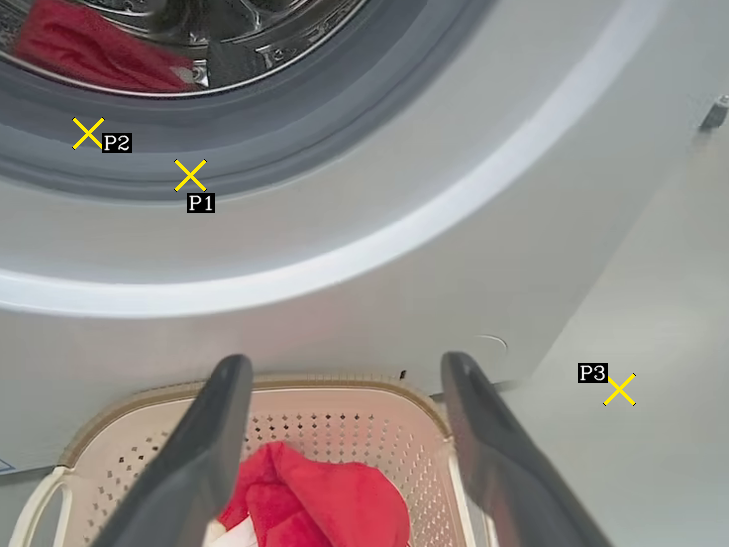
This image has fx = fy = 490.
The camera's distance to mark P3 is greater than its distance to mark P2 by 298 mm.
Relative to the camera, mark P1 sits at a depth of 247 mm.
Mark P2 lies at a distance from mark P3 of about 549 mm.
